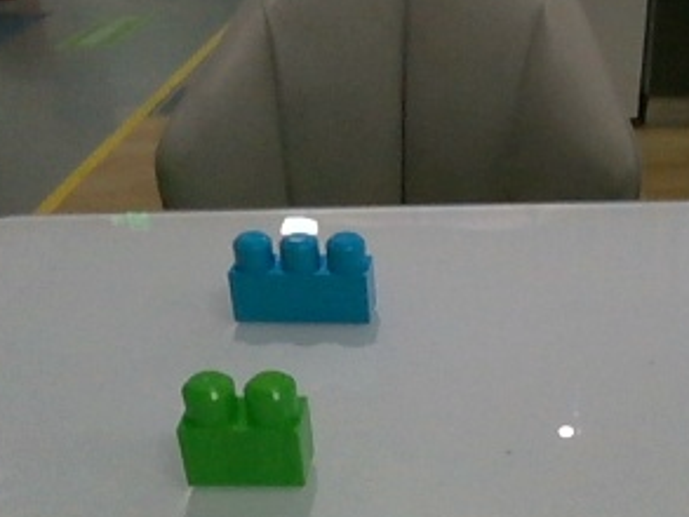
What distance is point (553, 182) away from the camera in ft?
3.041

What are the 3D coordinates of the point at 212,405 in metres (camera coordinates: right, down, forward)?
(-0.066, 0.075, 0.480)

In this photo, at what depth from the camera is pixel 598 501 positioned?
0.472 metres

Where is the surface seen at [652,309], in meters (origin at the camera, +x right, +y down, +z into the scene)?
(0.223, 0.036, 0.662)

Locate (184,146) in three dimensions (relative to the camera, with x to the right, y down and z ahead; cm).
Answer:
(-15.8, -11.0, 98.3)

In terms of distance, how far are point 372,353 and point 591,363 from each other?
0.145 meters

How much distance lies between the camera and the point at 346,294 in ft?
2.132

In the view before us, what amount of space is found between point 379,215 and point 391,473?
404mm

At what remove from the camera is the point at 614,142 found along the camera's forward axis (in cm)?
91.4

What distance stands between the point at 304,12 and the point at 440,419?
53.0 cm

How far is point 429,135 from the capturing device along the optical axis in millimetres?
956

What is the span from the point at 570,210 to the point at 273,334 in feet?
1.105

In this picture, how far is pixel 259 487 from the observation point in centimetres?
50.3

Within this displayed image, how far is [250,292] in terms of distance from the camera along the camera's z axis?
2.183 ft

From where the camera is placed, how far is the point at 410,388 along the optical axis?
584 millimetres

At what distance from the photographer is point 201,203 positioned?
983 mm

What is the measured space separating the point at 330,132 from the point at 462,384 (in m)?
0.444
